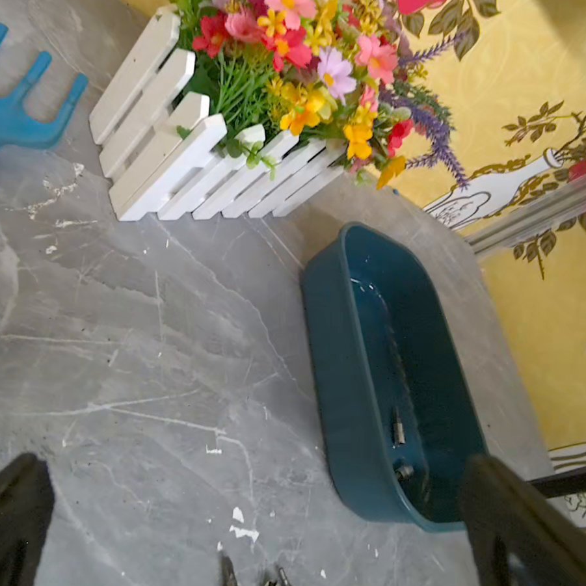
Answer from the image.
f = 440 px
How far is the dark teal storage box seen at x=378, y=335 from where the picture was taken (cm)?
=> 47.8 cm
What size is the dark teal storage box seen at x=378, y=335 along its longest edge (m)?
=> 0.242 m
